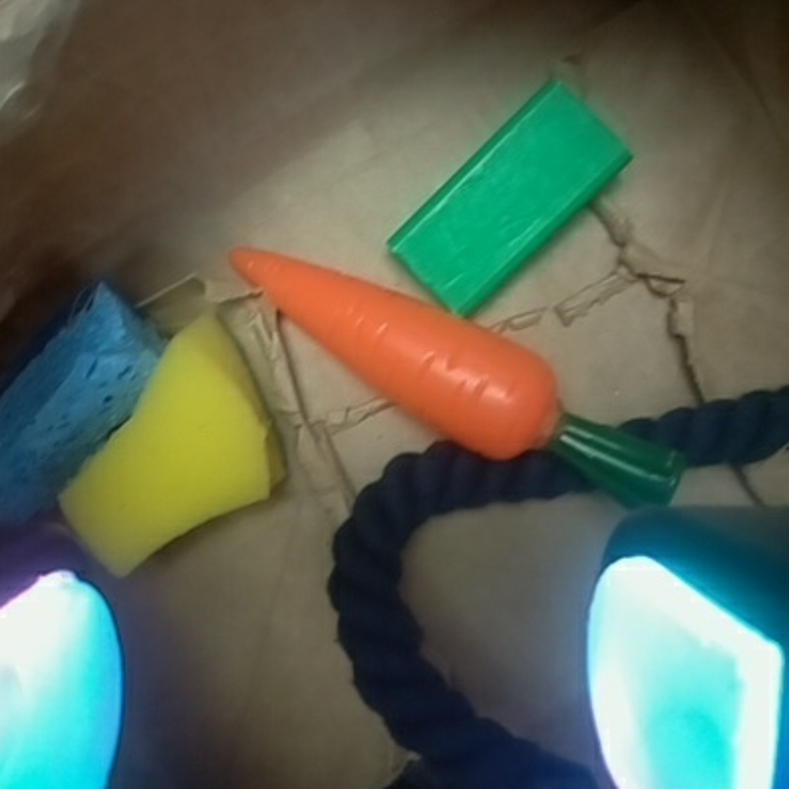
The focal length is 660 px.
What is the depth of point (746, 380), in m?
0.17
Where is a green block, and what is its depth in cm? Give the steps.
Location: (551, 157)
Opposite edges: (424, 283), (594, 115)
Apparent size = sqrt((594 - 424)^2 + (283 - 115)^2) = 239 px
Actual size: about 6.1 cm
Depth = focal length * actual size / apparent size = 660 * 6.1 / 239 = 16.8 cm
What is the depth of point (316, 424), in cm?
18.4
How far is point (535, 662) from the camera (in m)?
0.18
